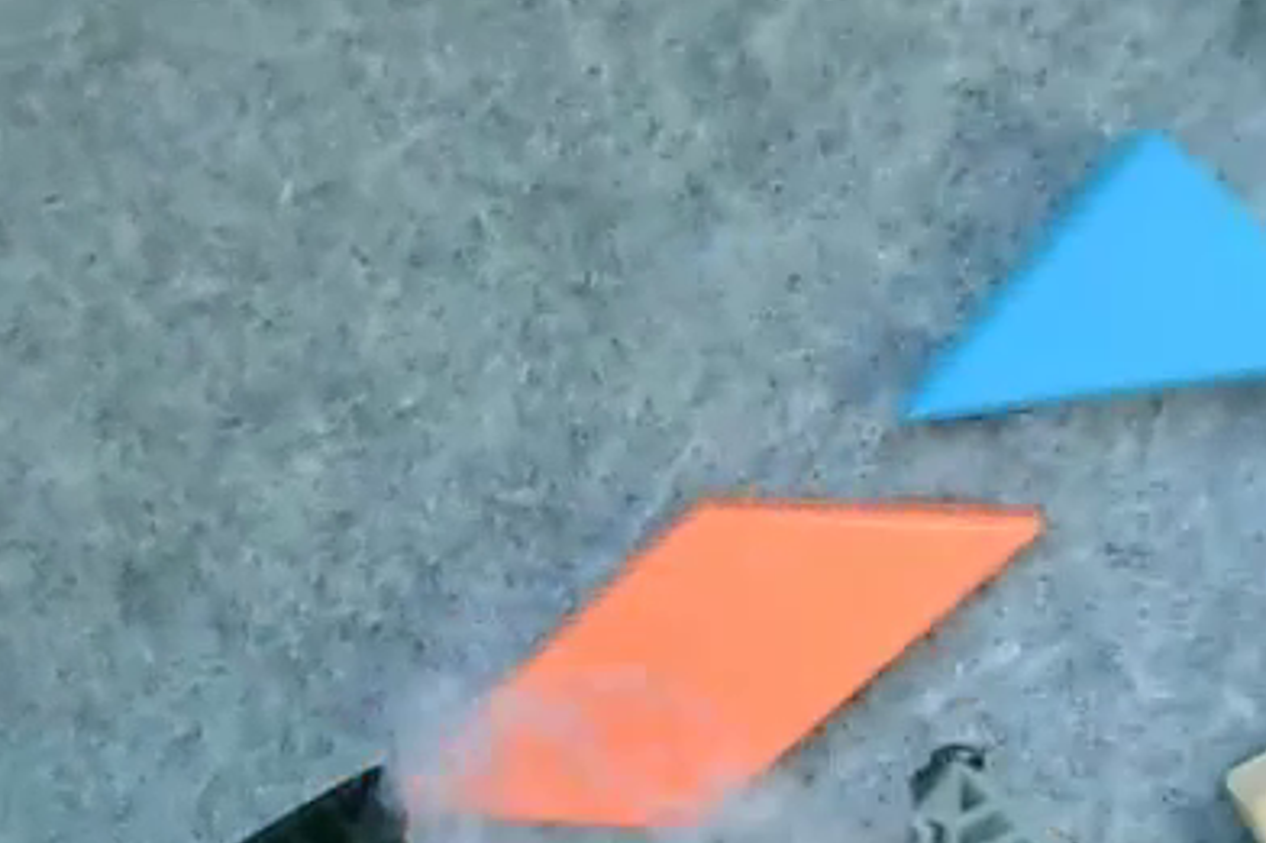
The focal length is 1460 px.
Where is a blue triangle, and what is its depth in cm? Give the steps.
Pixel: (1154, 292)
Opposite edges: (1131, 139), (1163, 386)
Apparent span = sqrt((1163 - 1131)**2 + (386 - 139)**2) = 249 px
True span ~ 2.3 cm
Depth = focal length * true span / apparent span = 1460 * 2.3 / 249 = 13.5 cm
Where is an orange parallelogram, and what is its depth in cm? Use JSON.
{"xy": [750, 641], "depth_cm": 14.9}
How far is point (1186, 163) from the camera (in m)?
0.134
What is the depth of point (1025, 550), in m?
0.153
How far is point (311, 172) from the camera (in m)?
0.155
